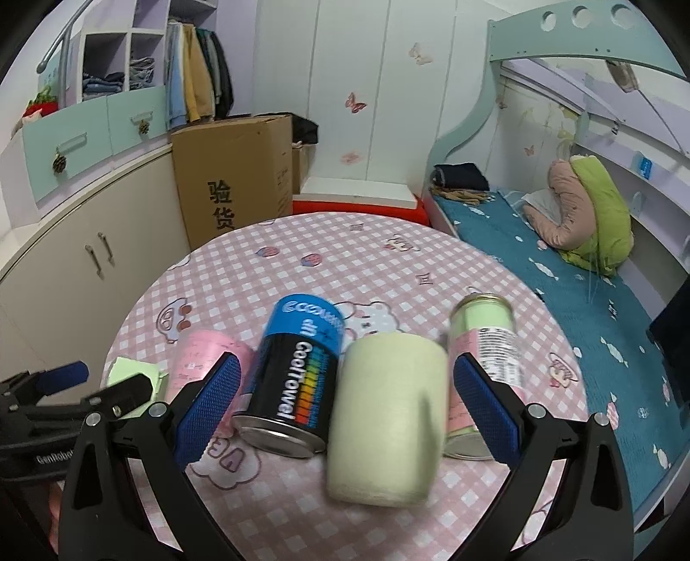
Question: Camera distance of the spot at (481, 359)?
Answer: It's roughly 0.165 meters from the lens.

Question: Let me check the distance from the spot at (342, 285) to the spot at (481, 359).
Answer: approx 0.191 meters

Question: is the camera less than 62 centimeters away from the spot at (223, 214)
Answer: No

